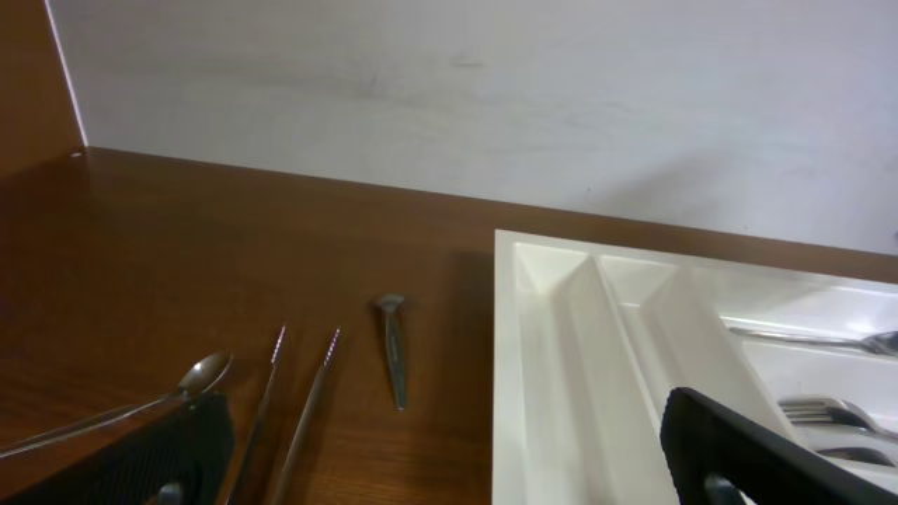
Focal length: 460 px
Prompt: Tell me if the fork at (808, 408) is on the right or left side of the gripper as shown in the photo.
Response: right

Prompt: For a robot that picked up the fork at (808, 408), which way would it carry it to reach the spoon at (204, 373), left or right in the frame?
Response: left

